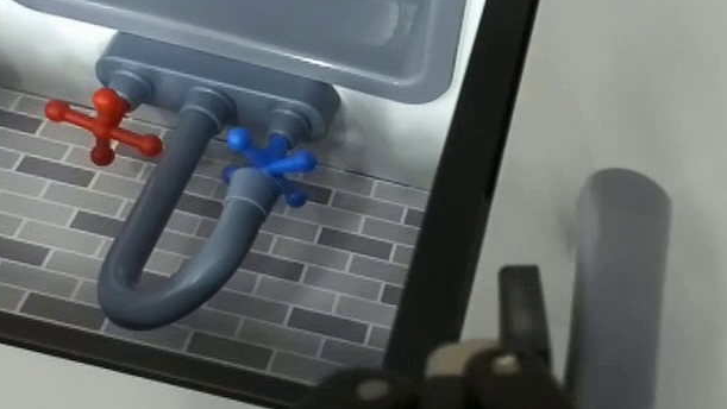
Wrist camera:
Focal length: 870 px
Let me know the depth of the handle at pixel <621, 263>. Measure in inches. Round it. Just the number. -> 6
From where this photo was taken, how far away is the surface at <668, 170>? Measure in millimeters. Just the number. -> 209
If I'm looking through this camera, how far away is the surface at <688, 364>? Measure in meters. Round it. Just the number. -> 0.18
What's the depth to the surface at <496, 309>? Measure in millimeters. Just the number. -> 184
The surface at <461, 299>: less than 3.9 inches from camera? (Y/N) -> N.
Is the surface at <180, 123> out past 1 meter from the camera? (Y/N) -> N.
